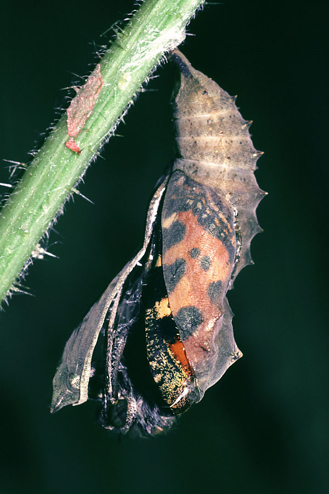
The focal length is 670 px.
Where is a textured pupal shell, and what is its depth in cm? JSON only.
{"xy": [217, 150], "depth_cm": 4.1}
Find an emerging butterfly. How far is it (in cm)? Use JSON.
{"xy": [172, 278], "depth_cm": 3.8}
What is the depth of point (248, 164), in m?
0.04
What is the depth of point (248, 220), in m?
0.04
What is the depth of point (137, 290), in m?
0.04
